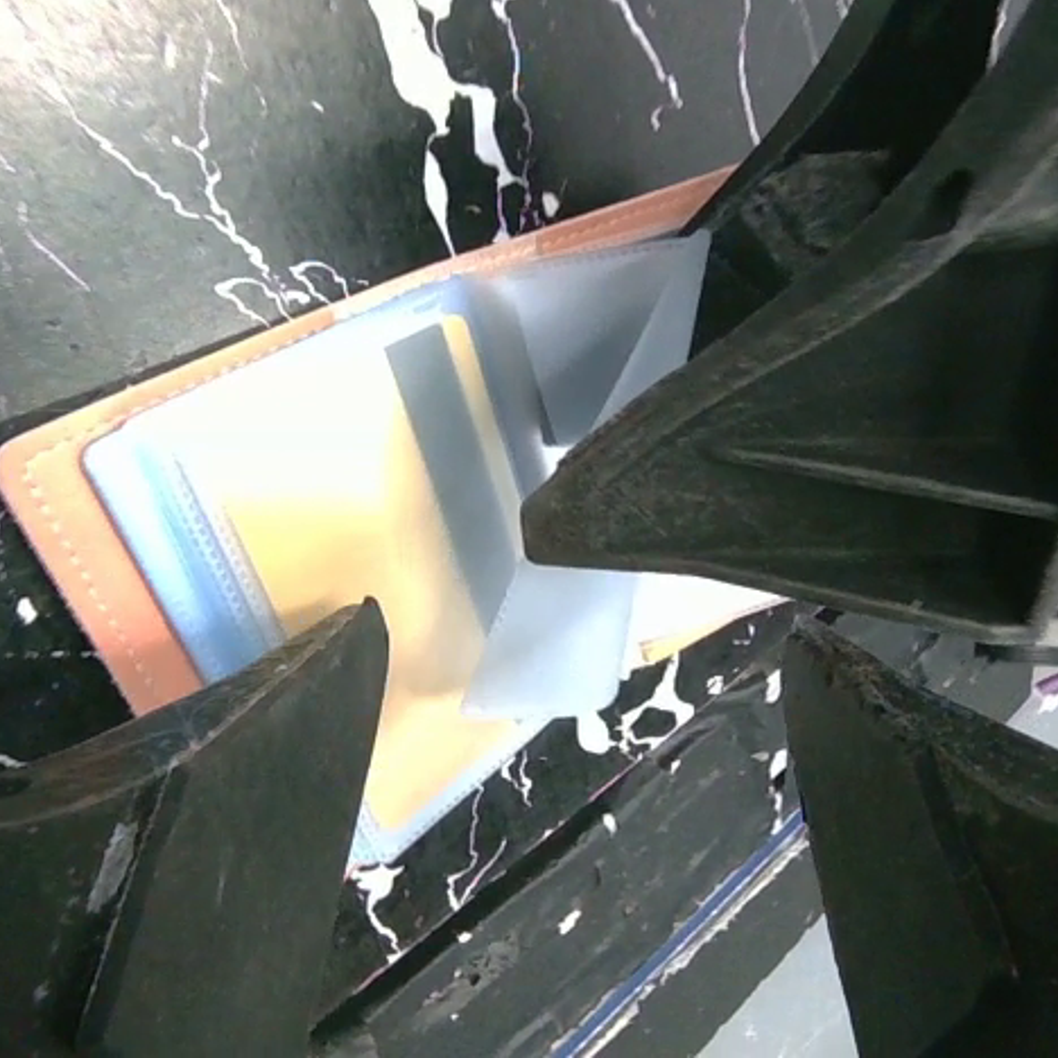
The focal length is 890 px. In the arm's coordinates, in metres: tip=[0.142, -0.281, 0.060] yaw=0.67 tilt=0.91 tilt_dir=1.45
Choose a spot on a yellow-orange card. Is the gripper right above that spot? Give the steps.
Yellow-orange card: pixel (337, 516)
Spot straight below the gripper: (454, 578)
Error right in the image ≈ -0.024 m
Error up in the image ≈ 0.016 m
Image right, in the arm's axes = (cos(yaw), sin(yaw)) = (cos(0.67), sin(0.67)) = (0.784, 0.621)
Image up, in the arm's axes = (-sin(yaw), cos(yaw)) = (-0.621, 0.784)
Move = error right * image right + error up * image up = -0.024 * (0.784, 0.621) + 0.016 * (-0.621, 0.784) = (-0.029, -0.002) m
Target = tip + move = (0.142, -0.281) + (-0.029, -0.002) = (0.113, -0.283) m
Distance to move = sqrt((-0.029)^2 + (-0.002)^2) = 0.029 m
Lined up (within 0.02 m)? 0.029 >= 0.02, so no
